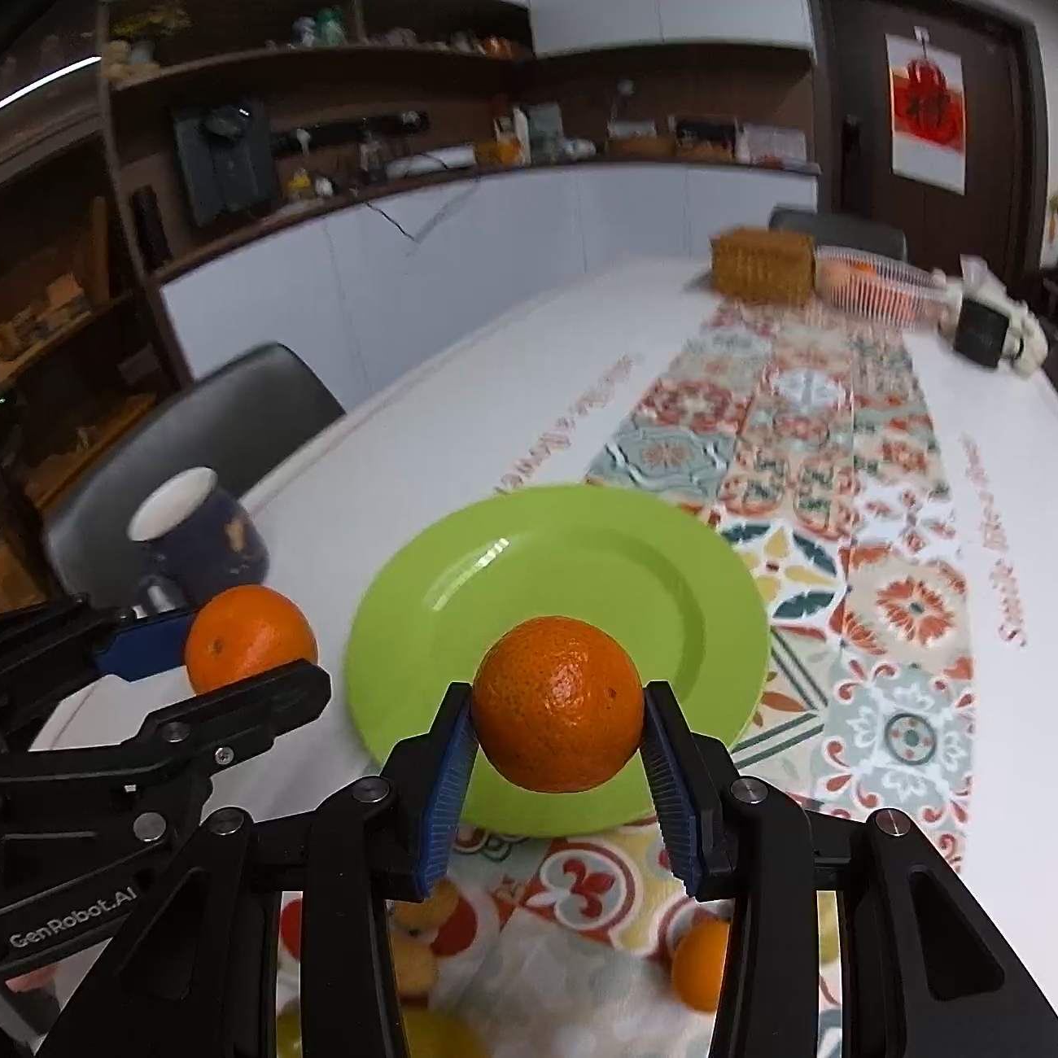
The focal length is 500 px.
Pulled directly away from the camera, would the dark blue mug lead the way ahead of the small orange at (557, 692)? yes
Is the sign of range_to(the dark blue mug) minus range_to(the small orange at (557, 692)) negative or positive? positive
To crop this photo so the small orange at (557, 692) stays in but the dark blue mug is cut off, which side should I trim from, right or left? left
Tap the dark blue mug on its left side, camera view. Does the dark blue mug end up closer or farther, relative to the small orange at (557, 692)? closer
